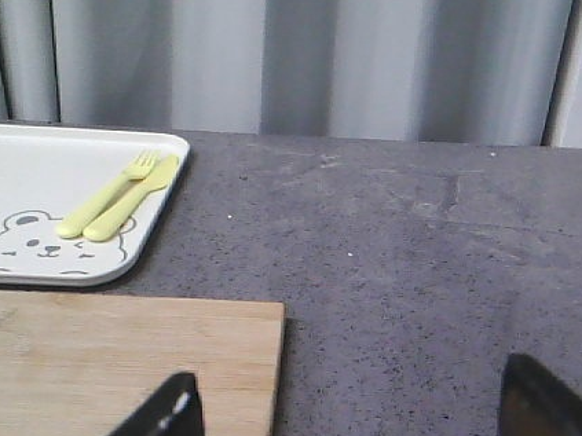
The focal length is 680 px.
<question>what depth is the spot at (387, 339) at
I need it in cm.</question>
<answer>45.2</answer>
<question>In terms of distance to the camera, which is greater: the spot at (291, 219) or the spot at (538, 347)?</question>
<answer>spot at (291, 219)</answer>
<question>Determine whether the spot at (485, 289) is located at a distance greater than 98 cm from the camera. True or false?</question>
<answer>False</answer>
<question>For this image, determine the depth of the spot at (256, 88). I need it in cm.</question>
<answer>76.3</answer>
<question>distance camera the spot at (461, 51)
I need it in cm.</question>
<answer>72.3</answer>
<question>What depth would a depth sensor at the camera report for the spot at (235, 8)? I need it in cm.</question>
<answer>72.5</answer>
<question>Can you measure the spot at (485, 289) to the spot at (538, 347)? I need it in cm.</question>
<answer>7.1</answer>
